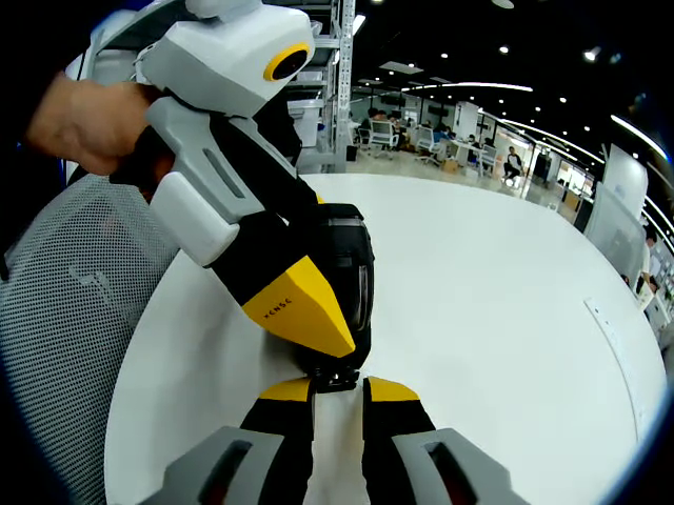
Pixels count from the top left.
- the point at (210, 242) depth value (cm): 6.1
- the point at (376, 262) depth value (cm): 22.9
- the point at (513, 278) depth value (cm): 21.7
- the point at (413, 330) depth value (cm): 16.4
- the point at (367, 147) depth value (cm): 431.3
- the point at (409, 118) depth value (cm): 443.8
